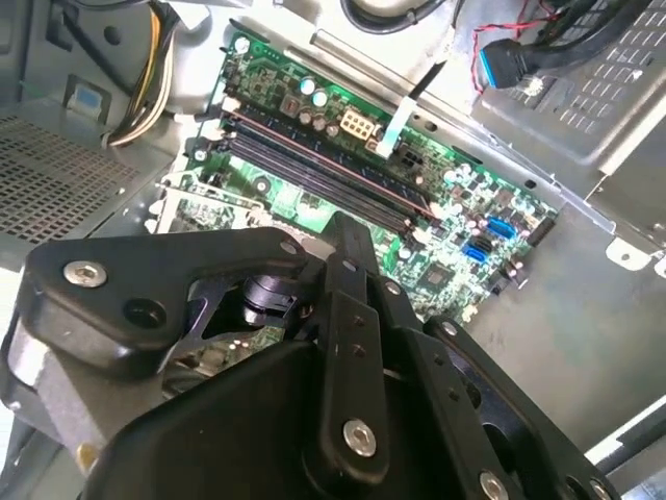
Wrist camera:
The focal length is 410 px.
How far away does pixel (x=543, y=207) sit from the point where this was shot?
around 28.5 centimetres
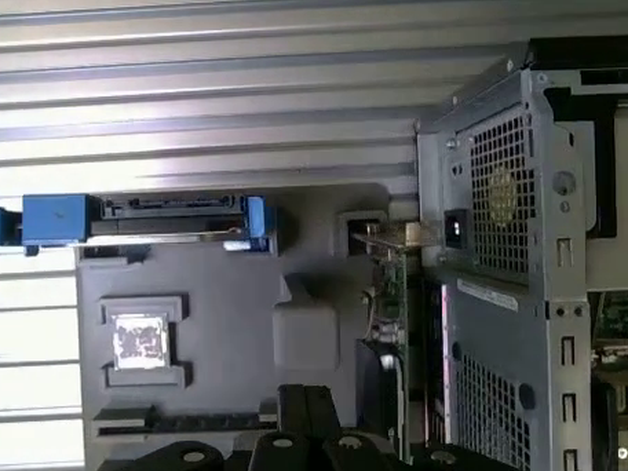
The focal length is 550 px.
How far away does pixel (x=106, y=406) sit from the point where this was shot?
around 35.8 centimetres
